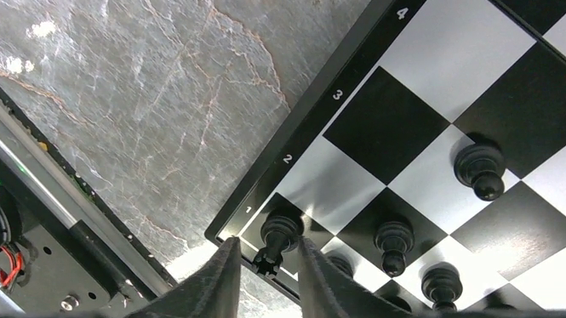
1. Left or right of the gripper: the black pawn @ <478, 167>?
Right
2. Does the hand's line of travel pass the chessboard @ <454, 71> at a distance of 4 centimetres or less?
No
